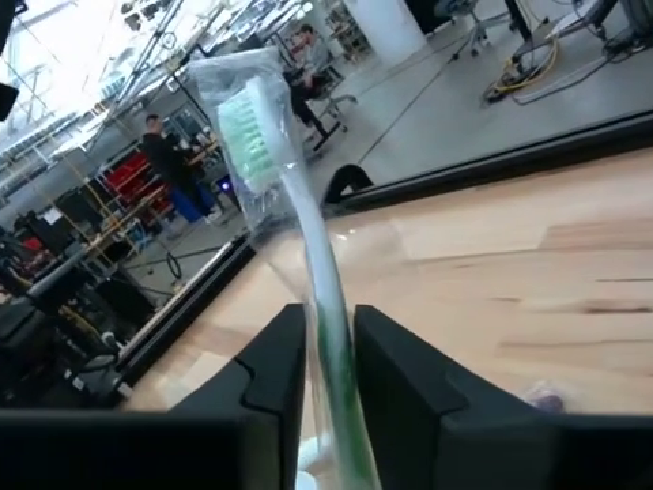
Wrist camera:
What's the range from the camera to point (86, 372)?
Answer:
546 mm
Roughly how far is point (471, 49) from point (631, 321) in the actual scene?
Answer:
5269 mm
If I'm looking through this camera, how far away is point (631, 321)?
Answer:
217 mm
Find the depth of point (119, 86).
Answer:
4900 mm
Estimate the camera's range to point (471, 49).
Answer:
4841 mm
